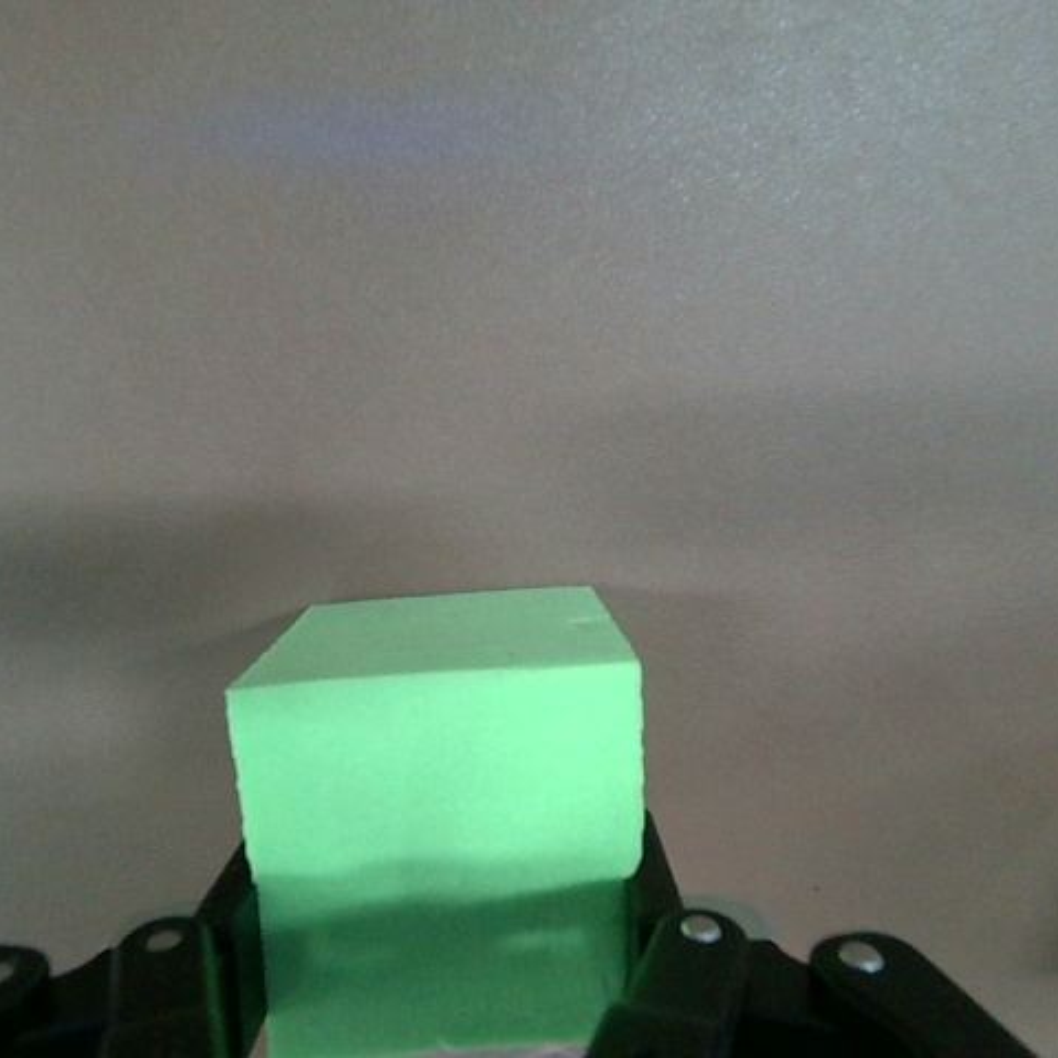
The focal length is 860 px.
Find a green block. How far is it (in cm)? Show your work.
Location: (441, 750)
Edge pixels: (246, 838), (642, 808)
Size in the image = √((642 − 246)² + (838 − 808)²) = 397 px
True size ≈ 5.7 cm
Depth = focal length × true size ÷ size in the image = 860 × 5.7 ÷ 397 = 12.3 cm
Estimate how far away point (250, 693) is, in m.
0.118
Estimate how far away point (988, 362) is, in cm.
17.9
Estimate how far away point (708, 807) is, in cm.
20.2
